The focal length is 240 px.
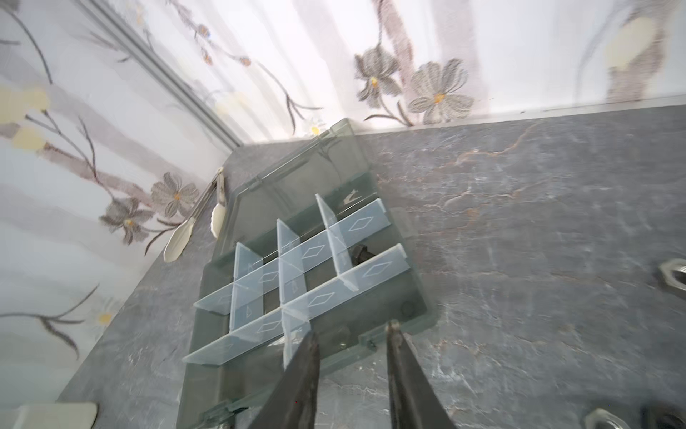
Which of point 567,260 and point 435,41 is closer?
point 567,260

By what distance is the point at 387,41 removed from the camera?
357mm

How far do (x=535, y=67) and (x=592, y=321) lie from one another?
0.927ft

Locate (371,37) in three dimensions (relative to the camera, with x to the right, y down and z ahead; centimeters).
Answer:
(2.8, -23.6, 36.2)

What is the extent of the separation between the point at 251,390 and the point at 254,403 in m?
0.032

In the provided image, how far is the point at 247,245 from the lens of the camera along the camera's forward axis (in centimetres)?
37.0

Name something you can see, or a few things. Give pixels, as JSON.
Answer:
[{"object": "black screw", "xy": [360, 255]}]

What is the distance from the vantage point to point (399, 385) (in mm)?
72

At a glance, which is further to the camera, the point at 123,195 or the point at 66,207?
the point at 123,195

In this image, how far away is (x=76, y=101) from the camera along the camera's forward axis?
481 mm

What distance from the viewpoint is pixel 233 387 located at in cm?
30.3

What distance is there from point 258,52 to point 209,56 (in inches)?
5.44

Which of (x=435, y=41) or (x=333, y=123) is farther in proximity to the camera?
(x=333, y=123)

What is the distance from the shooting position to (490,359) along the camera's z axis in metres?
0.212

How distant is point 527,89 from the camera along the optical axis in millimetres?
333

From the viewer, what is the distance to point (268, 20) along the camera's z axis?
1.317ft

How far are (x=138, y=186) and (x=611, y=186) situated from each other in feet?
2.725

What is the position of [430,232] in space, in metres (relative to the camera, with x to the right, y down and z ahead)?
(0.097, 0.030, 0.300)
